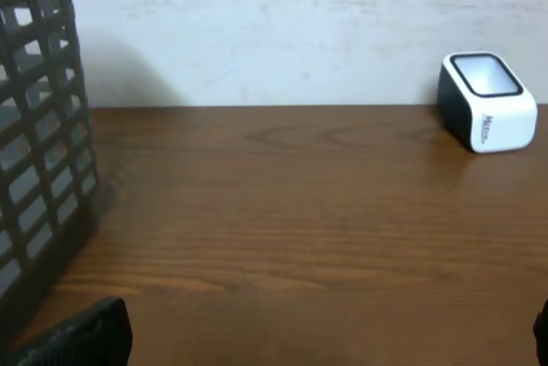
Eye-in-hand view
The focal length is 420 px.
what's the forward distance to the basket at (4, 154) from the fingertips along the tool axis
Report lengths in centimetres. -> 14.9 cm.
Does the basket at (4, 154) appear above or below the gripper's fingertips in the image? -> Above.
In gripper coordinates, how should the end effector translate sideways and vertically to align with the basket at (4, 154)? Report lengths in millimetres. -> 187 mm left; 23 mm down.
